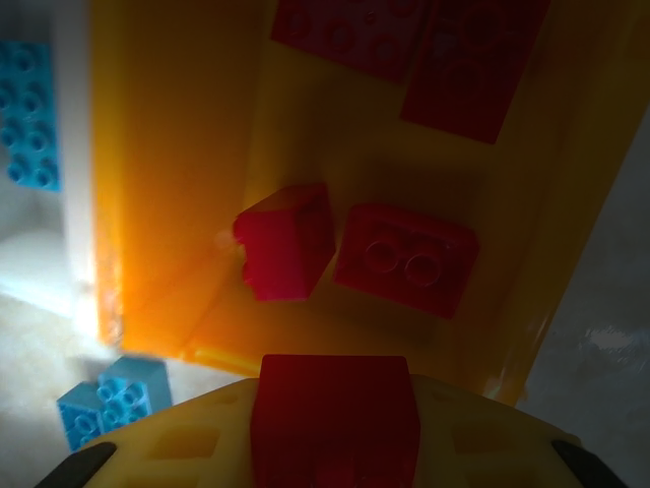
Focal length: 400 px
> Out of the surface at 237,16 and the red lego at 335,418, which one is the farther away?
The surface at 237,16.
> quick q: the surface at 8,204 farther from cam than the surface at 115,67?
Yes.
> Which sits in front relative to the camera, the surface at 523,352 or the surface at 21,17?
The surface at 523,352.
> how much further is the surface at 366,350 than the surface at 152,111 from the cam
6.5 centimetres.
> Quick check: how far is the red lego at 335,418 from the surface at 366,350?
10.9 centimetres.
